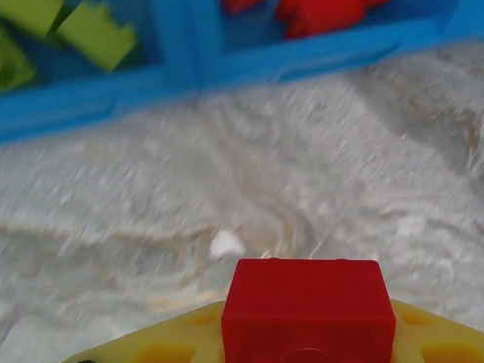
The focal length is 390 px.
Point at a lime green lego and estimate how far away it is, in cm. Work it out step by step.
Location: (109, 44)
Edges: (87, 58), (115, 22)
Apparent span = sqrt((115 - 87)^2 + (58 - 22)^2) = 46 px
Physical span ≈ 2.3 cm
Distance = focal length * physical span / apparent span = 390 * 2.3 / 46 = 19.5 cm
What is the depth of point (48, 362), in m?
0.220
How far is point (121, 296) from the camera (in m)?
0.230
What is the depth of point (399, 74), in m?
0.278
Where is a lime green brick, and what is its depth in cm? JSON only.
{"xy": [36, 8], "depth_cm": 18.5}
